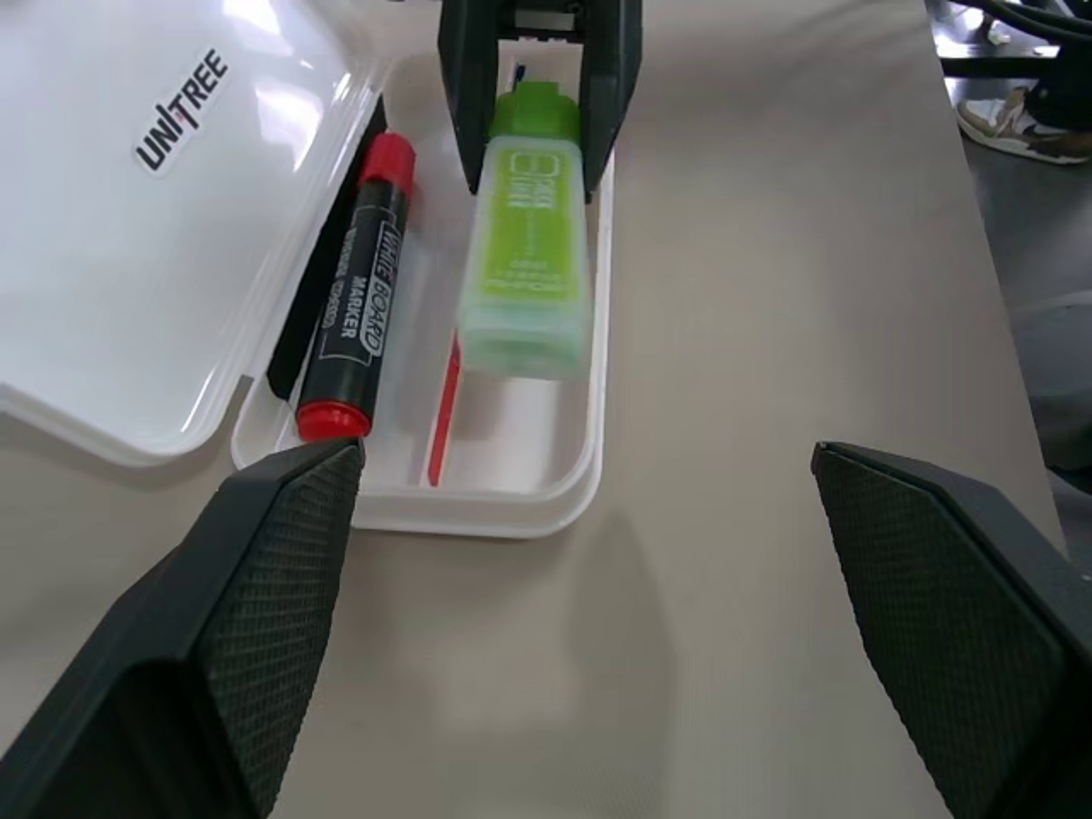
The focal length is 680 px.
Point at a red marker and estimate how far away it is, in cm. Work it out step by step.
Pixel: (355, 290)
Endpoints: (331, 284), (393, 295)
Size in pixels = √((393 − 331)² + (295 − 284)²) = 63 px
Real size ≈ 1.7 cm
Distance from the camera = focal length × real size / size in pixels = 680 × 1.7 / 63 = 18.3 cm
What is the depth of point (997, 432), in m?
0.172
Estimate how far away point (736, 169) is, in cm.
23.2
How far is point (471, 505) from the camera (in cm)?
15.2
